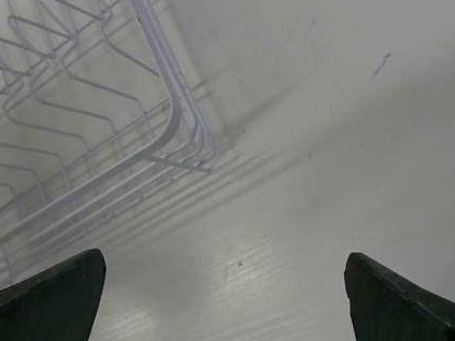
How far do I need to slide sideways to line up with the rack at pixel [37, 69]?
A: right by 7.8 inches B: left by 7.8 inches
B
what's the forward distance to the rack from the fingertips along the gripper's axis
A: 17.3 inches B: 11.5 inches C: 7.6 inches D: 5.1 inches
B
